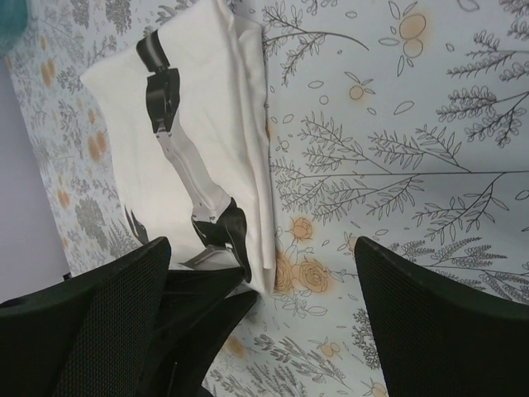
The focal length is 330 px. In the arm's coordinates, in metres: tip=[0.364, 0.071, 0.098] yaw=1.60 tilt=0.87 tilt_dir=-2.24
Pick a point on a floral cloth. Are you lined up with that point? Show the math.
Floral cloth: pixel (397, 102)
Where the gripper would land if lowered vertically: (355, 196)
Offset right in the picture ≈ 0.020 m
Offset up in the picture ≈ 0.059 m
Picture right, in the arm's axes = (cos(yaw), sin(yaw)) = (cos(1.60), sin(1.60)) = (-0.029, 1.000)
Picture up, in the arm's axes = (-sin(yaw), cos(yaw)) = (-1.000, -0.029)
Move = offset right * picture right + offset up * picture up = 0.020 * (-0.029, 1.000) + 0.059 * (-1.000, -0.029) = (-0.060, 0.018) m
New position = tip + move = (0.364, 0.071) + (-0.060, 0.018) = (0.304, 0.089) m
Length of the move = sqrt((-0.060)^2 + 0.018^2) = 0.063 m
Lined up (within 0.02 m)? 0.063 >= 0.02, so no
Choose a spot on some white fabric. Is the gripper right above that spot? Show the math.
White fabric: pixel (212, 45)
Where the gripper would land if lowered vertically: (355, 196)
Offset right in the picture ≈ -0.099 m
Offset up in the picture ≈ 0.094 m
Picture right, in the arm's axes = (cos(yaw), sin(yaw)) = (cos(1.60), sin(1.60)) = (-0.029, 1.000)
Picture up, in the arm's axes = (-sin(yaw), cos(yaw)) = (-1.000, -0.029)
Move = offset right * picture right + offset up * picture up = -0.099 * (-0.029, 1.000) + 0.094 * (-1.000, -0.029) = (-0.091, -0.102) m
New position = tip + move = (0.364, 0.071) + (-0.091, -0.102) = (0.273, -0.031) m
Length of the move = sqrt((-0.091)^2 + (-0.102)^2) = 0.137 m
Lined up (within 0.02 m)? 0.137 >= 0.02, so no
